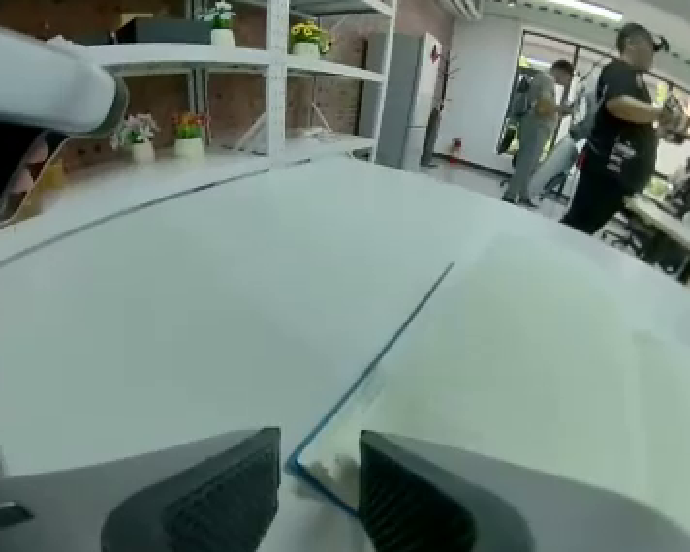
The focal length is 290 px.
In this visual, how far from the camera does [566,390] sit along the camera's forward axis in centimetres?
14.9

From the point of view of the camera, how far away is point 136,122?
0.936 m

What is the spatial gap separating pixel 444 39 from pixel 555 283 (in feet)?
17.587

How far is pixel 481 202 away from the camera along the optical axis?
1.410ft

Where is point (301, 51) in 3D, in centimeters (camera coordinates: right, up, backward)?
(-17.6, 102.3, -114.5)

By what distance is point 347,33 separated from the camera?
215.8cm

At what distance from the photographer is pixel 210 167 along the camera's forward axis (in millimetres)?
1002

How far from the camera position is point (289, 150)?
1.361 m

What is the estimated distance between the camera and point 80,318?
14.4cm

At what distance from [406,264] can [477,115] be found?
215.81 inches

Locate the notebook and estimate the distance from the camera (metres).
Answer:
[563, 367], 0.165 metres

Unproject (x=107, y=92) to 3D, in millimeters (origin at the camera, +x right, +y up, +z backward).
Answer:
(-80, 66, -73)

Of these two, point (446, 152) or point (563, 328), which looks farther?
point (446, 152)

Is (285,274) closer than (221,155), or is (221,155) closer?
(285,274)

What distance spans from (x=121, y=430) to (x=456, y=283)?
23.6cm

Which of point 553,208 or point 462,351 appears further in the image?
point 553,208

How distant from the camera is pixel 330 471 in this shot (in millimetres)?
100

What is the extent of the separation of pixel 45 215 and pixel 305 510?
0.998 m
